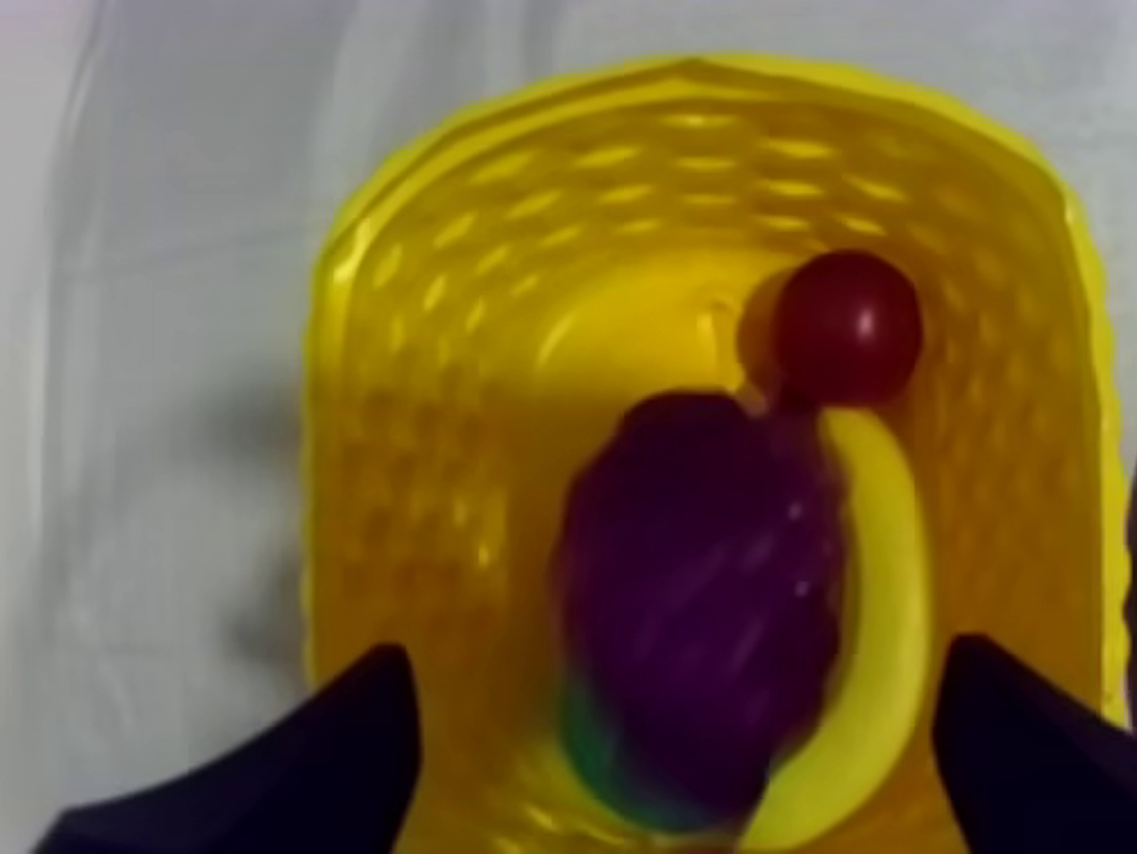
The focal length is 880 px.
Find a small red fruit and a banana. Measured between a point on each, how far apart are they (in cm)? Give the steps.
Small red fruit: at (847, 337), depth ≈ 26.2 cm
Banana: at (827, 777), depth ≈ 25.6 cm
Offset in the image plane ≈ 13.7 cm
Depth offset = 26.2 - 25.6 = 0.6 cm
Straight-line distance = sqrt(offset in the image plane^2 + depth offset^2) = sqrt(13.7^2 + 0.6^2) = 13.7 cm
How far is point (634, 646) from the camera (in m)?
0.209
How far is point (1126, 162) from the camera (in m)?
0.294
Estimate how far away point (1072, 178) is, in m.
0.296
